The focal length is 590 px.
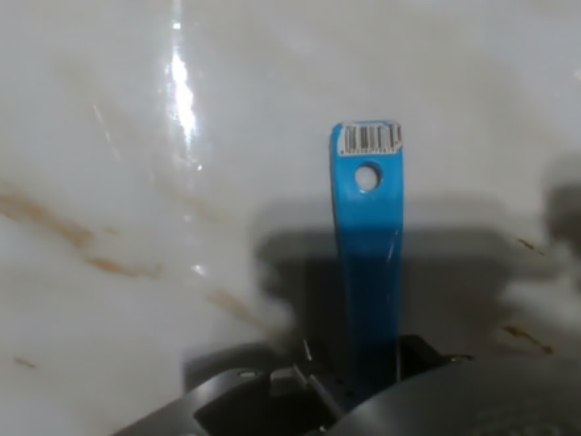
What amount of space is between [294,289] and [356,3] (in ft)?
0.355

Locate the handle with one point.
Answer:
(366,252)

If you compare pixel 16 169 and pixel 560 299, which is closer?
pixel 16 169

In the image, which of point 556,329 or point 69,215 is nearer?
point 69,215

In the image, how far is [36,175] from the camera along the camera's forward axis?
21.3cm

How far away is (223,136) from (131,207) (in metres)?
0.043

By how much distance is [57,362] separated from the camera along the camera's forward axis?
0.218m

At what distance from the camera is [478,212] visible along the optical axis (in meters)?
0.231

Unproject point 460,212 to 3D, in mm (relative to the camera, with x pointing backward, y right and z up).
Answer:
(-230, 64, 2)

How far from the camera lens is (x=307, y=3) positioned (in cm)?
21.9

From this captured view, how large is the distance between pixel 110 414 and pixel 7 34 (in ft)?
0.471

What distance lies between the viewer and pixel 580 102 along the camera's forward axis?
0.231 m

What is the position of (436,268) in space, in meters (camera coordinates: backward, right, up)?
(-0.230, 0.056, -0.019)

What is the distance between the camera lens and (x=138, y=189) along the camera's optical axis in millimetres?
217

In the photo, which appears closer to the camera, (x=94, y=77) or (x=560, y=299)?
(x=94, y=77)

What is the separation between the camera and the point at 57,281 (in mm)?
216

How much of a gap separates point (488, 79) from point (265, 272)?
0.361 feet

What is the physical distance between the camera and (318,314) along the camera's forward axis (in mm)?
227
